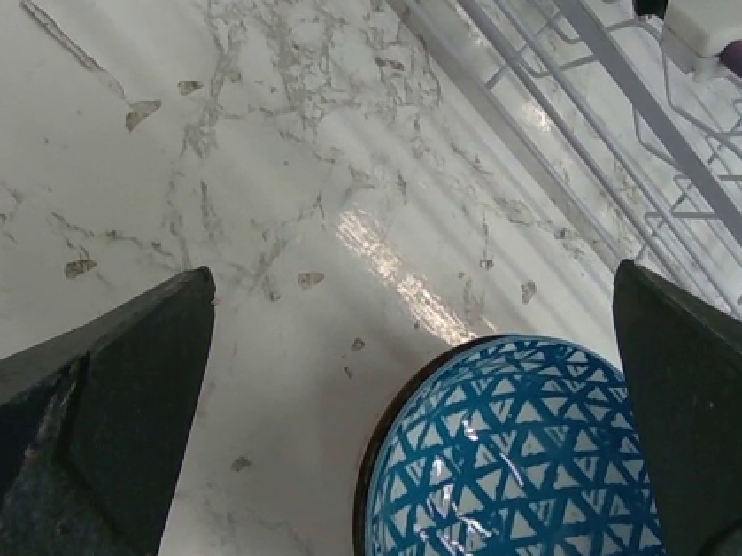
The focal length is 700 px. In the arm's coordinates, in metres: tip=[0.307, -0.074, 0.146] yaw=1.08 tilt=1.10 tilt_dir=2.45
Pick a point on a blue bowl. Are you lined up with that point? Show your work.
Blue bowl: pixel (505, 507)
Where the gripper would land if it went straight down: (287, 303)
Offset right in the picture ≈ 0.084 m
Offset up in the picture ≈ -0.080 m
Picture right, in the arm's axes = (cos(yaw), sin(yaw)) = (cos(1.08), sin(1.08)) = (0.471, 0.882)
Picture up, in the arm's axes = (-sin(yaw), cos(yaw)) = (-0.882, 0.471)
Move = offset right × picture right + offset up × picture up = 0.084 × (0.471, 0.882) + (-0.080) × (-0.882, 0.471) = (0.110, 0.036) m
Goal = tip + move = (0.307, -0.074) + (0.110, 0.036) = (0.417, -0.038) m
Distance to move = √(0.110² + 0.036²) = 0.116 m
Lined up (within 0.02 m)? 0.116 ≥ 0.02, so no
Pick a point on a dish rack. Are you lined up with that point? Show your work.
Dish rack: pixel (666, 200)
Where the gripper would land if it went straight down: (287, 303)
Offset right in the picture ≈ 0.200 m
Offset up in the picture ≈ 0.055 m
Picture right, in the arm's axes = (cos(yaw), sin(yaw)) = (cos(1.08), sin(1.08)) = (0.471, 0.882)
Picture up, in the arm's axes = (-sin(yaw), cos(yaw)) = (-0.882, 0.471)
Move = offset right × picture right + offset up × picture up = 0.200 × (0.471, 0.882) + 0.055 × (-0.882, 0.471) = (0.046, 0.202) m
Goal = tip + move = (0.307, -0.074) + (0.046, 0.202) = (0.353, 0.128) m
Distance to move = √(0.046² + 0.202²) = 0.207 m
Lined up (within 0.02 m)? 0.207 ≥ 0.02, so no
